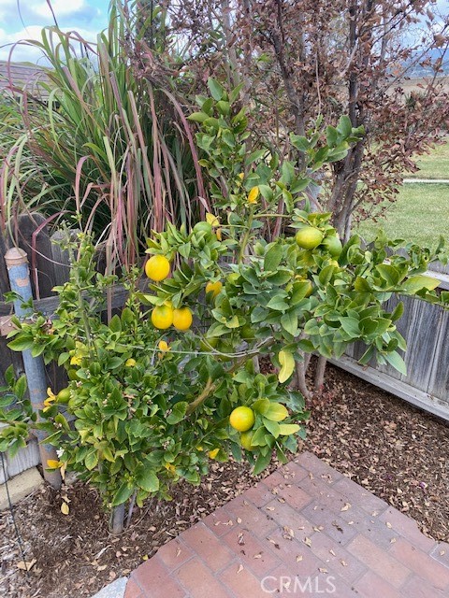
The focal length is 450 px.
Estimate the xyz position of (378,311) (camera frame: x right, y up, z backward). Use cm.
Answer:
(37, -3, -109)

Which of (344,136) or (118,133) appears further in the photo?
(118,133)

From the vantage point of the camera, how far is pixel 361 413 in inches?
111

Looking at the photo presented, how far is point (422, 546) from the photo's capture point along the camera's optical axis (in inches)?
78.0

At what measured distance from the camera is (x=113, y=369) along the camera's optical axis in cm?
150

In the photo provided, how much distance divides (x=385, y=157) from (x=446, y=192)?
5.58 m

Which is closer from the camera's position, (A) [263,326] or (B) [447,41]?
(A) [263,326]

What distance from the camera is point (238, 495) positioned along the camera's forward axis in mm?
2209

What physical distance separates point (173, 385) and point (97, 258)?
0.76 metres

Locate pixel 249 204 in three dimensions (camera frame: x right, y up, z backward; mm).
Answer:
(82, 314, -1491)

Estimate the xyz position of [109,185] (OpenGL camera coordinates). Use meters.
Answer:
(-0.48, 0.48, -1.89)

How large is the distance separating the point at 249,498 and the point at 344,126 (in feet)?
5.65

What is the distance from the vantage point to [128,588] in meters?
1.75

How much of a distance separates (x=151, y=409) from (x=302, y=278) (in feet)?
2.15

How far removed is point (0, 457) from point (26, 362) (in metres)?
0.50

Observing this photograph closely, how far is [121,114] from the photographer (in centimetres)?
196

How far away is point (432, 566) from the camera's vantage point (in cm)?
189

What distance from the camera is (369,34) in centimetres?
195

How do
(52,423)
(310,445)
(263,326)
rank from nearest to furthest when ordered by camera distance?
1. (263,326)
2. (52,423)
3. (310,445)

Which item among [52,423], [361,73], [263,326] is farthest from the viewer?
[361,73]

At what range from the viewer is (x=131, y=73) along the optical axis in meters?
2.07

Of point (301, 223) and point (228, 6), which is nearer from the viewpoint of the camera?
point (301, 223)

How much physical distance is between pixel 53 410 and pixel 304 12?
1.93m
